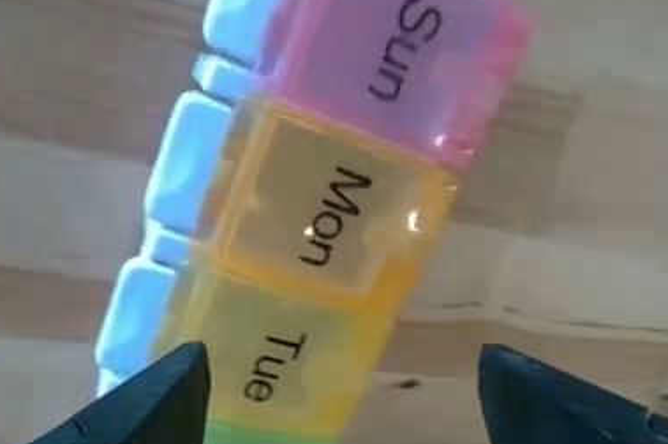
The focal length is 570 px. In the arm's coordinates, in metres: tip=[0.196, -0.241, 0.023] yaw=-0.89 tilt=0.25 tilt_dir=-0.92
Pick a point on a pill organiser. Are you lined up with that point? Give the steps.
Pill organiser: at (314, 249)
Spot straight below the gripper: (347, 357)
Error right in the image ~ -0.007 m
Error up in the image ~ 0.023 m
Image right, in the arm's axes = (cos(yaw), sin(yaw)) = (cos(-0.89), sin(-0.89)) = (0.629, -0.777)
Image up, in the arm's axes = (-sin(yaw), cos(yaw)) = (0.777, 0.629)
Move = error right * image right + error up * image up = -0.007 * (0.629, -0.777) + 0.023 * (0.777, 0.629) = (0.013, 0.020) m
Target = tip + move = (0.196, -0.241) + (0.013, 0.020) = (0.209, -0.221) m
Distance to move = sqrt(0.013**2 + 0.020**2) = 0.024 m
Lined up (within 0.02 m)? 0.024 >= 0.02, so no
